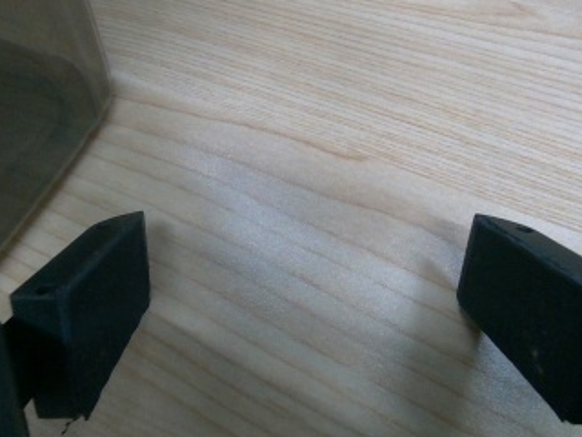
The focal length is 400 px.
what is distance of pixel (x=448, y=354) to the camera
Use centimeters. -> 10
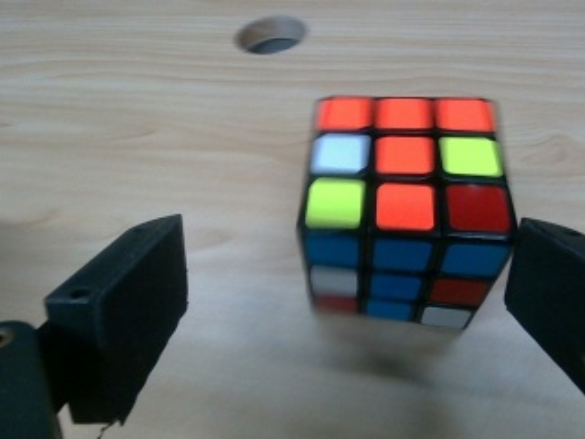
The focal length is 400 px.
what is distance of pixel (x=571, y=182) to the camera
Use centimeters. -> 17
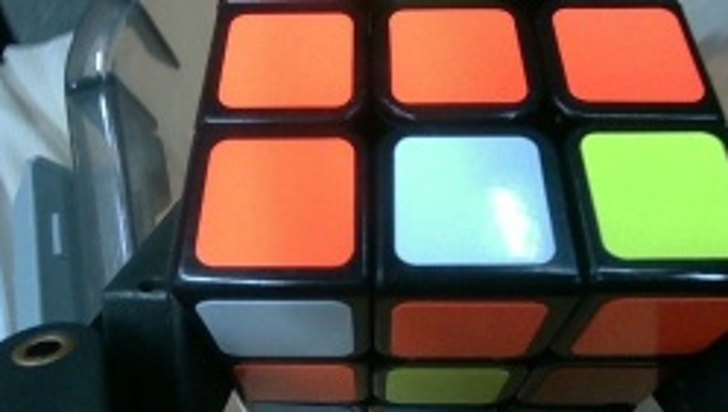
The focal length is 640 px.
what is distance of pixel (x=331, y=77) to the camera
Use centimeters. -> 8
